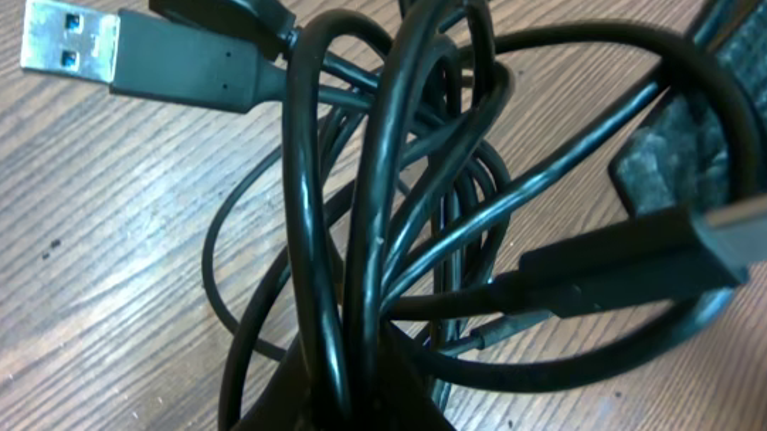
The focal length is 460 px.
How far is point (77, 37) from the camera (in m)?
0.078
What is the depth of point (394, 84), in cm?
7.5
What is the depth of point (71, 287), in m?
0.237
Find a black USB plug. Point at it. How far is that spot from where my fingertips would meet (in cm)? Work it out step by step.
Where the fingertips would meet: at (351, 339), depth ~ 9.5 cm
Black USB plug: at (163, 61), depth ~ 8.6 cm
Ahead = object depth - fingertip depth = 8.6 - 9.5 = -0.9 cm
Right of the fingertips ~ -3.5 cm
Down from the fingertips ~ -5.5 cm
Distance = sqrt(ahead**2 + right**2 + down**2) = sqrt((-0.9)**2 + (-3.5)**2 + (-5.5)**2) = 6.6 cm
